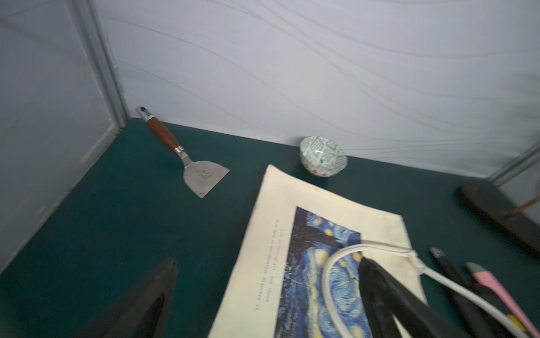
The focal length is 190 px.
Is pixel 402,292 nearer to the camera than pixel 330,149, or the other way round?
pixel 402,292
Quick one: depth of pixel 51,157, in centimeters?
34.0 cm
How far does the camera sit from pixel 241,137, in centimeters?
52.0 cm
Is pixel 454,38 at less than 87 cm from the camera?
yes
i need the depth for pixel 75,52
Answer in centimeters.
34.8 cm
Camera distance of pixel 368,72, in centimeters?
43.2 cm
Q: distance between pixel 402,292 and pixel 51,157, in centimeters?
52.0 cm
